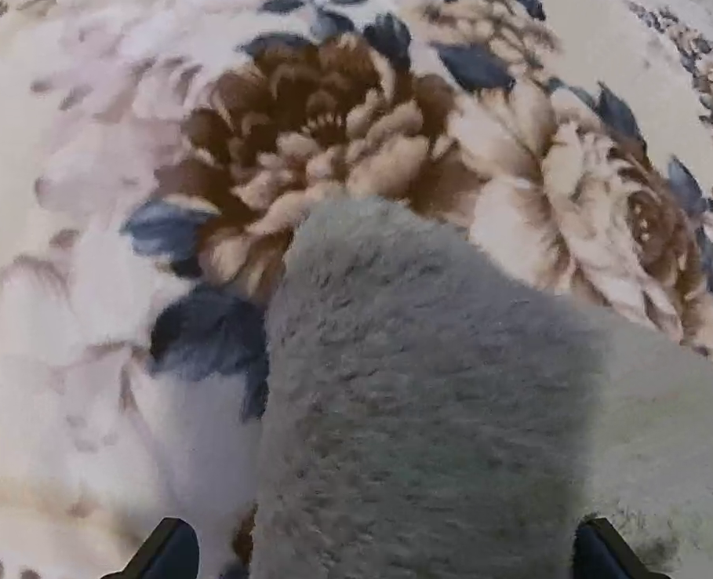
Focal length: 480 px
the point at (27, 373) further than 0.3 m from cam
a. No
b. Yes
a.
